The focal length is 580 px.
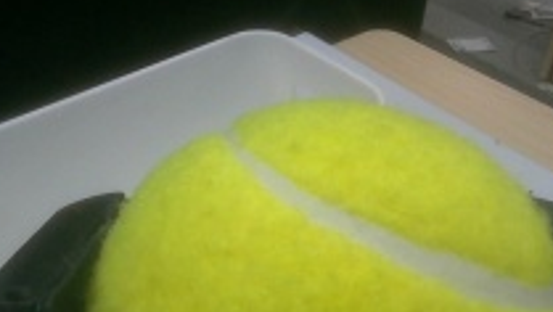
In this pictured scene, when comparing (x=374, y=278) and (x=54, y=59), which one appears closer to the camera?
(x=374, y=278)

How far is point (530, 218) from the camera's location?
7.3cm

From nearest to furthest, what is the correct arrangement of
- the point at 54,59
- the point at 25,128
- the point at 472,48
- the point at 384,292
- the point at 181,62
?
1. the point at 384,292
2. the point at 25,128
3. the point at 181,62
4. the point at 54,59
5. the point at 472,48

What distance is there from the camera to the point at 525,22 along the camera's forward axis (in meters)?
1.967

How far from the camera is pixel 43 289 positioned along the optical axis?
0.069 metres

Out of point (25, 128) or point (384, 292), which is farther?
point (25, 128)

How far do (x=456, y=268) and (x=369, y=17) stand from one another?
1505mm

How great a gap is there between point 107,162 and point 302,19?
51.36 inches

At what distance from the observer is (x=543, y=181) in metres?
0.367

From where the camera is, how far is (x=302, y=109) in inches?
3.10

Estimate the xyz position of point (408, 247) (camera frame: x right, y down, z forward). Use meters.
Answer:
(0.015, 0.010, 0.064)

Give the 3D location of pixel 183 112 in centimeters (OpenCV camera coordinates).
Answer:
(-4.8, -2.2, 30.0)

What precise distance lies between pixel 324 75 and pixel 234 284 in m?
0.237

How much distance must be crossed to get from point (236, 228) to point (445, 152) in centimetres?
2.9

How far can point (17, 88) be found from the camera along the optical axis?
121.7 cm

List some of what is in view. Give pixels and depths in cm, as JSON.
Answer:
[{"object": "ball", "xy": [337, 310], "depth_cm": 6.0}]

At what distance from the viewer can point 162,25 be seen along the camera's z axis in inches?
53.89

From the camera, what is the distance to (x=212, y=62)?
29.9cm
